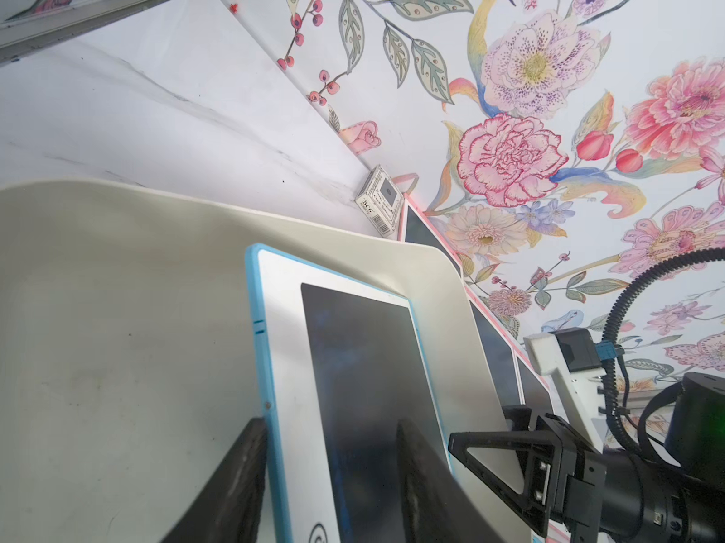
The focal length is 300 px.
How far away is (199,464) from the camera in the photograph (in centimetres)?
16.1

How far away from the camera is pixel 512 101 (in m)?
0.412

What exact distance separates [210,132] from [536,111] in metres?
0.402

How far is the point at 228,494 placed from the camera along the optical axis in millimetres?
64

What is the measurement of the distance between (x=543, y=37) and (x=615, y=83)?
10.4 cm

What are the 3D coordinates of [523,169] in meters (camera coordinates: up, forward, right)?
(0.143, 0.474, 0.235)

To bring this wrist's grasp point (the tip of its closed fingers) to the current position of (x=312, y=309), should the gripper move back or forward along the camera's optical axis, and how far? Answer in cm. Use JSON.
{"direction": "forward", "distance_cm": 2.6}

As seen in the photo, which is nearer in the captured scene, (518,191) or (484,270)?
(518,191)

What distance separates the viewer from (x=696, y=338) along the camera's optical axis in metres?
0.675

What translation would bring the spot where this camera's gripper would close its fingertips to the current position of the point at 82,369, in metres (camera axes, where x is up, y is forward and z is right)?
(0.003, 0.042, -0.129)

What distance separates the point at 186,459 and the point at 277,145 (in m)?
0.273

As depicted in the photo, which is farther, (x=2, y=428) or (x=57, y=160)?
(x=57, y=160)

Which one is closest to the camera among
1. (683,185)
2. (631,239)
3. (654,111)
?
(654,111)

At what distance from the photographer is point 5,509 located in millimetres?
105

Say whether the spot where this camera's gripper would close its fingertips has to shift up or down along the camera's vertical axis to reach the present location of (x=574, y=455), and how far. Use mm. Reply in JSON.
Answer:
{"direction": "down", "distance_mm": 76}

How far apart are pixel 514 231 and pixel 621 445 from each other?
0.348 m

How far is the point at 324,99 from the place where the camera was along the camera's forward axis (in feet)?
1.430

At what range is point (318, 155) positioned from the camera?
37.2 cm

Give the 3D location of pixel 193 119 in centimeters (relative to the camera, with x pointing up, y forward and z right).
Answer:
(12.1, 24.4, -14.4)

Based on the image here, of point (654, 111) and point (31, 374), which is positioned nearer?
point (31, 374)

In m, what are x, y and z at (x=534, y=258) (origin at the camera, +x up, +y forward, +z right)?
(0.023, 0.589, 0.311)

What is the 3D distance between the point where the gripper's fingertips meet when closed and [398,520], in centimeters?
6.1

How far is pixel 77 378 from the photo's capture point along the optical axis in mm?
136

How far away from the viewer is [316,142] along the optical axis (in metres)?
0.378

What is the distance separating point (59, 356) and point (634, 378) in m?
1.062

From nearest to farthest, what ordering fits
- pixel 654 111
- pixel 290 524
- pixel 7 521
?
1. pixel 290 524
2. pixel 7 521
3. pixel 654 111

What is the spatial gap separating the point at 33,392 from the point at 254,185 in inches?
7.85
